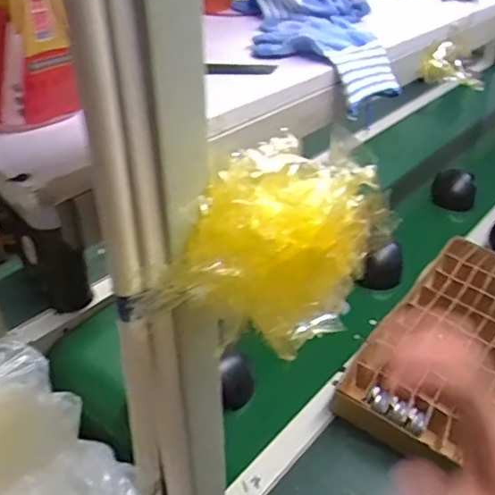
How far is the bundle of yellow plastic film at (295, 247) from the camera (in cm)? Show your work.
Edges: (339, 135), (234, 331)
Physical span: about 14.8 cm
Span in the image = sqrt((339 - 234)^2 + (331 - 135)^2) = 222 px
Focal length: about 570 px
Distance from the camera = focal length * physical span / span in the image = 570 * 14.8 / 222 = 38.0 cm
